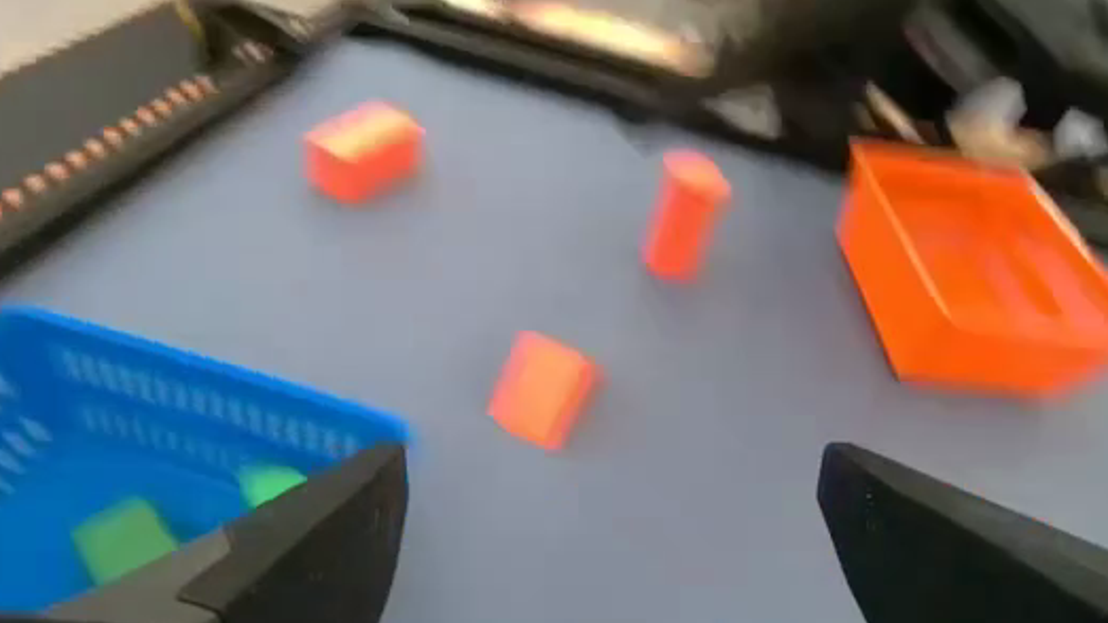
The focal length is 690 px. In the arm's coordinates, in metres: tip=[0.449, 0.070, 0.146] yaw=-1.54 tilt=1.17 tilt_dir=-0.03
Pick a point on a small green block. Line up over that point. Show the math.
Small green block: pixel (123, 539)
Spot straight below the gripper: below the image
Gap right in the image: about -0.134 m
Gap up in the image: about 0.058 m
Image right, in the arm's axes = (cos(yaw), sin(yaw)) = (cos(-1.54), sin(-1.54)) = (0.031, -1.000)
Image up, in the arm's axes = (-sin(yaw), cos(yaw)) = (1.000, 0.031)
Move = gap right * image right + gap up * image up = -0.134 * (0.031, -1.000) + 0.058 * (1.000, 0.031) = (0.054, 0.136) m
Target = tip + move = (0.449, 0.070) + (0.054, 0.136) = (0.503, 0.206) m
Length of the move = sqrt(0.054^2 + 0.136^2) = 0.146 m
Lined up to begin with (within 0.02 m)? 0.146 >= 0.02, so no
